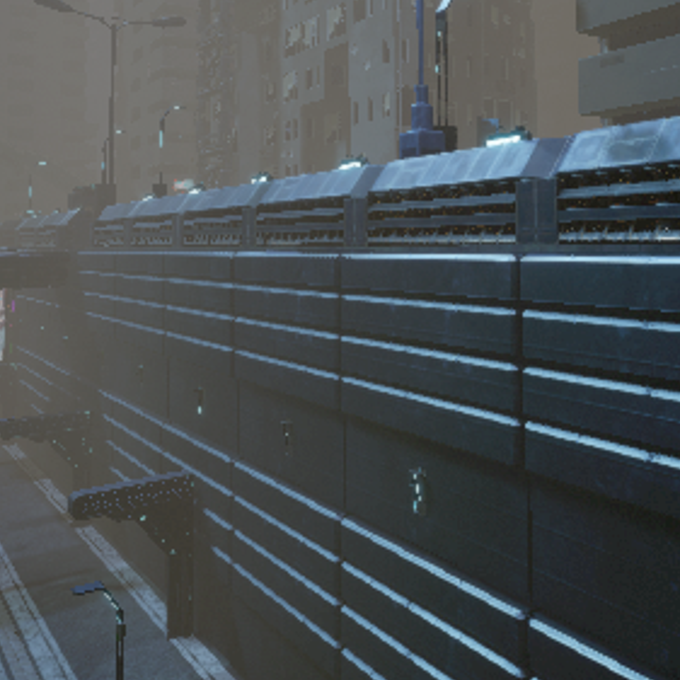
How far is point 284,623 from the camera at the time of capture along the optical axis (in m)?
21.7

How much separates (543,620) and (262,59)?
4709cm

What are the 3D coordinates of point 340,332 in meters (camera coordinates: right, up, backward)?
(0.08, 0.30, -18.83)

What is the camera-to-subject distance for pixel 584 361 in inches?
476

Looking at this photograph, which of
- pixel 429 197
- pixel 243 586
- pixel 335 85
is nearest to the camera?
pixel 429 197

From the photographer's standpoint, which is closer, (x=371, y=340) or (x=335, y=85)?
(x=371, y=340)

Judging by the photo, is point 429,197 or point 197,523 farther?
point 197,523

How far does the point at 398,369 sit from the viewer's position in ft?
54.1

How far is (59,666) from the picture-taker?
26082 millimetres

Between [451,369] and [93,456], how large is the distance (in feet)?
85.0

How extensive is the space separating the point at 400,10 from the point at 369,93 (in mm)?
4972

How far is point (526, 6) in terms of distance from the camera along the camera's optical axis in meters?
46.1

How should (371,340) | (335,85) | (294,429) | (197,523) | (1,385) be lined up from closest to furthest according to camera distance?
(371,340) → (294,429) → (197,523) → (335,85) → (1,385)

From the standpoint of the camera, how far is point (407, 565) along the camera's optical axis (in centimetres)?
1676

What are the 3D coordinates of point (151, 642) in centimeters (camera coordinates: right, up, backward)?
(-555, -886, -2712)

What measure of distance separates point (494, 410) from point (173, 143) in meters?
63.5

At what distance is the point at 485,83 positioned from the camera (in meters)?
43.0

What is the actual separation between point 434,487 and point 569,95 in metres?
63.0

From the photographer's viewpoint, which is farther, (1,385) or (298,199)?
(1,385)

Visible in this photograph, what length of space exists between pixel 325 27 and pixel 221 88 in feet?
33.8

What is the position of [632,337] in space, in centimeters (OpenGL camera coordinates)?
(433, 6, -1122)

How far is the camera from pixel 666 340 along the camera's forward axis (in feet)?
35.2

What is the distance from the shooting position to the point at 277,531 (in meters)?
21.8
